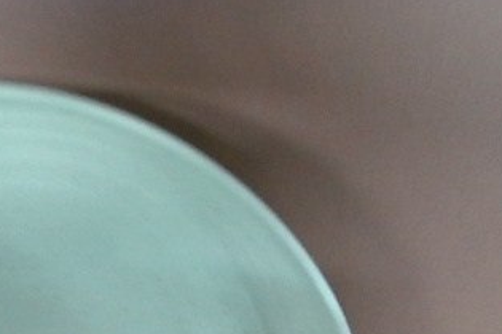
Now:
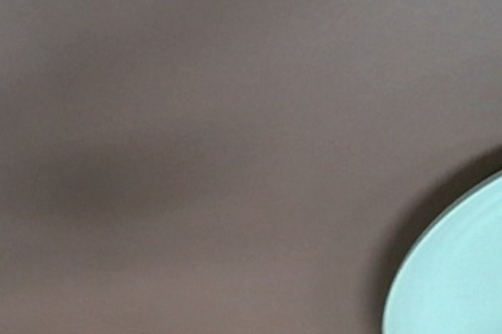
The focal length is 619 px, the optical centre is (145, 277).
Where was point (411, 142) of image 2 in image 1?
out of view
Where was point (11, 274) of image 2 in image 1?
out of view
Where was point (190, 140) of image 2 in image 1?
out of view
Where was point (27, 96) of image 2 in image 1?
out of view
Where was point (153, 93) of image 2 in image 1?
out of view
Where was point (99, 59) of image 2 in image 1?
out of view
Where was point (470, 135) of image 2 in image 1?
out of view
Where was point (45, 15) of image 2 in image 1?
out of view
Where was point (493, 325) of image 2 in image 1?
out of view
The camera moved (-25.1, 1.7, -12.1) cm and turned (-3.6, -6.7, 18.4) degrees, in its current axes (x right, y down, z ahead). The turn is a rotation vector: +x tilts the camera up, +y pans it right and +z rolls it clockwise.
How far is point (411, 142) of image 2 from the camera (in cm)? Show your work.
Match in image 1: out of view, so can't triangulate
Depth by eye ≈ 33.0 cm
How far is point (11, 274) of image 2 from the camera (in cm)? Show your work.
Match in image 1: out of view, so can't triangulate
Depth by eye ≈ 42.7 cm
